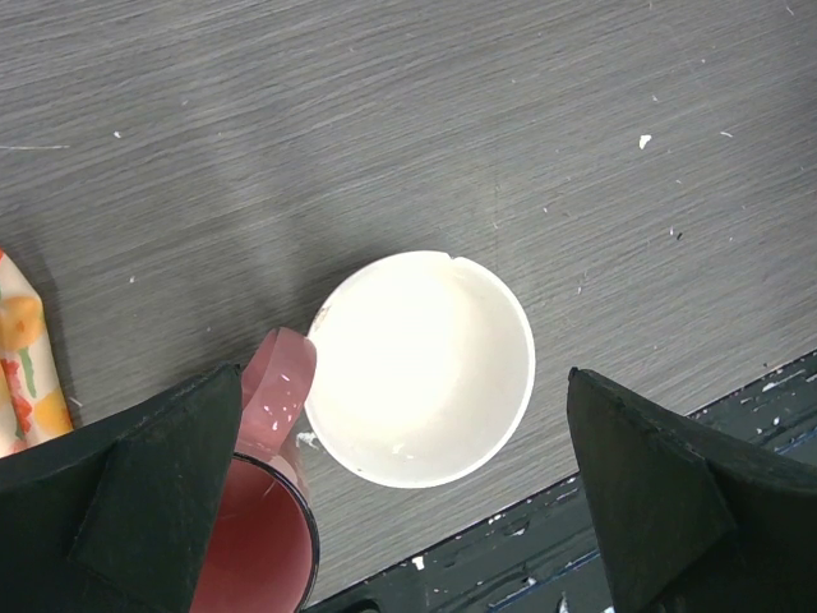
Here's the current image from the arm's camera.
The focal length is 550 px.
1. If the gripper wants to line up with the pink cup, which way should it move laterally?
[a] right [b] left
b
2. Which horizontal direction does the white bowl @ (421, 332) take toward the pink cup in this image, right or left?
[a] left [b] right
a
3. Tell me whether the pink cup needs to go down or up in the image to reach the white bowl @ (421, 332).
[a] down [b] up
b
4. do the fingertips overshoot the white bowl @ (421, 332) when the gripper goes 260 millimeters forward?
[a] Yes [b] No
a
